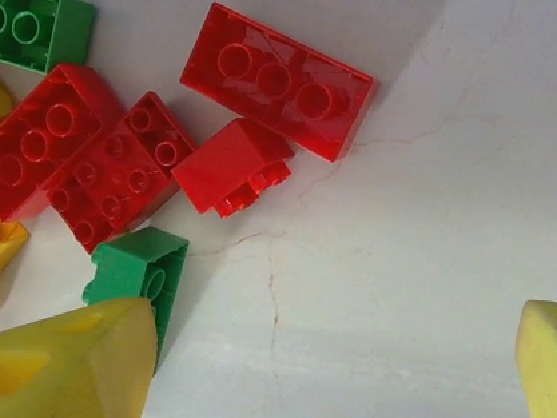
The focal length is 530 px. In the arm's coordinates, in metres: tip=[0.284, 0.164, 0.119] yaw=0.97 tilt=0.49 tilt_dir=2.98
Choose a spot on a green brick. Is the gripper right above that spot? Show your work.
Green brick: pixel (16, 24)
Where the gripper would land: (398, 220)
Gap right in the image ~ -0.148 m
Gap up in the image ~ 0.074 m
Image right, in the arm's axes = (cos(yaw), sin(yaw)) = (cos(0.97), sin(0.97)) = (0.565, 0.825)
Image up, in the arm's axes = (-sin(yaw), cos(yaw)) = (-0.825, 0.565)
Move = gap right * image right + gap up * image up = -0.148 * (0.565, 0.825) + 0.074 * (-0.825, 0.565) = (-0.145, -0.080) m
Target = tip + move = (0.284, 0.164) + (-0.145, -0.080) = (0.139, 0.084) m
Length of the move = sqrt((-0.145)**2 + (-0.080)**2) = 0.166 m
Lined up (within 0.02 m)? 0.166 >= 0.02, so no
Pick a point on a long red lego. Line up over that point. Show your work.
Long red lego: pixel (31, 150)
Where the gripper would land: (398, 220)
Gap right in the image ~ -0.143 m
Gap up in the image ~ 0.025 m
Image right, in the arm's axes = (cos(yaw), sin(yaw)) = (cos(0.97), sin(0.97)) = (0.565, 0.825)
Image up, in the arm's axes = (-sin(yaw), cos(yaw)) = (-0.825, 0.565)
Move = gap right * image right + gap up * image up = -0.143 * (0.565, 0.825) + 0.025 * (-0.825, 0.565) = (-0.101, -0.104) m
Target = tip + move = (0.284, 0.164) + (-0.101, -0.104) = (0.183, 0.060) m
Length of the move = sqrt((-0.101)**2 + (-0.104)**2) = 0.145 m
Lined up to begin with (within 0.02 m)? 0.145 >= 0.02, so no
